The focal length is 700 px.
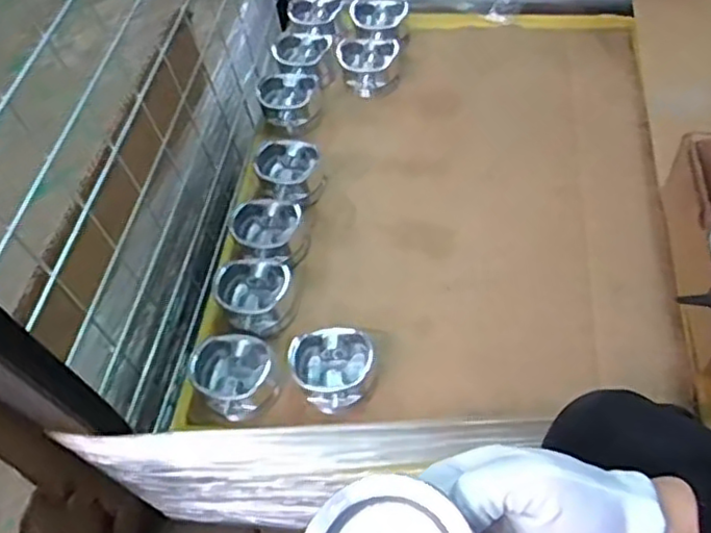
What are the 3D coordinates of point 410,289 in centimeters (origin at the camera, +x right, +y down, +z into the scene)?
(5.8, 2.3, 71.5)

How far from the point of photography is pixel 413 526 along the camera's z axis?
0.298 m

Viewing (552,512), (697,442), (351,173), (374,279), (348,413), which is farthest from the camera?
(351,173)

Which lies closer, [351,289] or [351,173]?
[351,289]

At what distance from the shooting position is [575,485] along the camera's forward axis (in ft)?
1.002

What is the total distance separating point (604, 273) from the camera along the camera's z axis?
696 mm

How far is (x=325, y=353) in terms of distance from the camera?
0.672 meters

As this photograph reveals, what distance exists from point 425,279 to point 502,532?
0.397m

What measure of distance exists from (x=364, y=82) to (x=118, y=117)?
1.181 feet

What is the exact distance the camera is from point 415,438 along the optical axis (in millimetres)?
530

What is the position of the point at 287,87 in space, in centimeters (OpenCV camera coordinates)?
(-8.3, -22.3, 86.0)

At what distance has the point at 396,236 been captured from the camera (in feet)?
2.459

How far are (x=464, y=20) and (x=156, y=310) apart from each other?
57.5 centimetres

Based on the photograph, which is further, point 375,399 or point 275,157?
point 275,157

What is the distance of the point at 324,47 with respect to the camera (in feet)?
2.938

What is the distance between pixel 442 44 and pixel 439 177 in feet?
0.805

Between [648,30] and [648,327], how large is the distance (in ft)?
1.611

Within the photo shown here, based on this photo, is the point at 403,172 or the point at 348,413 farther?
the point at 403,172

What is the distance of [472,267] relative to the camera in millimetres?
720

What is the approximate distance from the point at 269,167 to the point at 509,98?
1.040 feet

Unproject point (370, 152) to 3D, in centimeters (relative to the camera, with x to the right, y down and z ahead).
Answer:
(1.8, -13.5, 81.4)

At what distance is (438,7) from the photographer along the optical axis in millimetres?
948

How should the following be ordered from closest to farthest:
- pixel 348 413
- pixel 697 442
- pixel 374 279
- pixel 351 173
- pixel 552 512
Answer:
pixel 552 512 < pixel 697 442 < pixel 348 413 < pixel 374 279 < pixel 351 173
